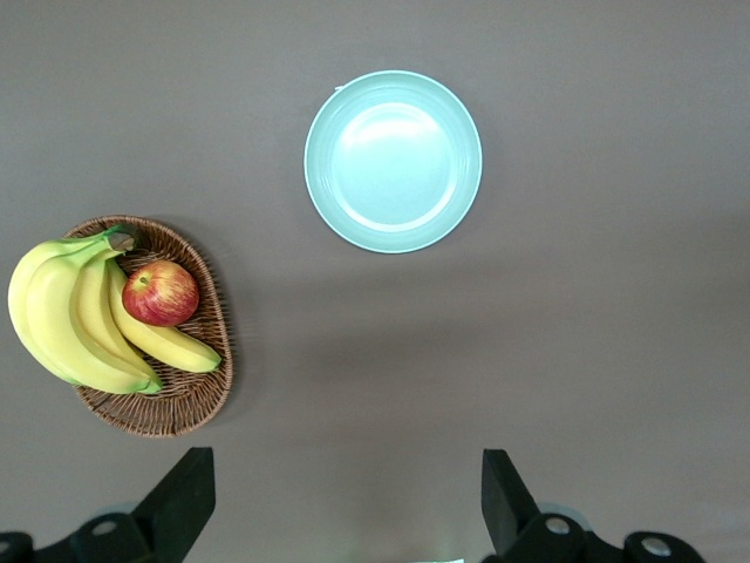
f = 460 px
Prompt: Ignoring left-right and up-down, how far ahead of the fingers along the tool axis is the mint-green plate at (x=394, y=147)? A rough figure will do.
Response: About 15 inches.

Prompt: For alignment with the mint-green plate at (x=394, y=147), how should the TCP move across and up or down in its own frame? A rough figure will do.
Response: Move 1 inch right and 7 inches up.

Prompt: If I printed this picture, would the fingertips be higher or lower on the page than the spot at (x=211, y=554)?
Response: In the picture, the fingertips appear higher than the spot at (x=211, y=554).

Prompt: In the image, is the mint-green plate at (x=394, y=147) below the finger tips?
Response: No.

